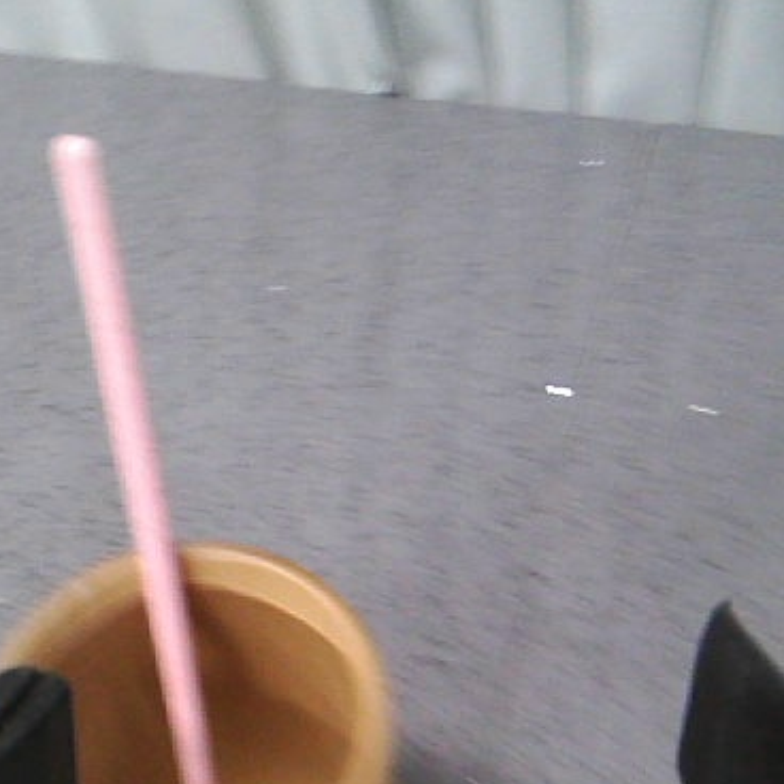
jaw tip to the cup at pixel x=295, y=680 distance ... 13.7 cm
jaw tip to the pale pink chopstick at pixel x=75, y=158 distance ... 14.1 cm
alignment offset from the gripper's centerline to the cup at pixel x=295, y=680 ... 1.7 cm to the left, then 6.9 cm down
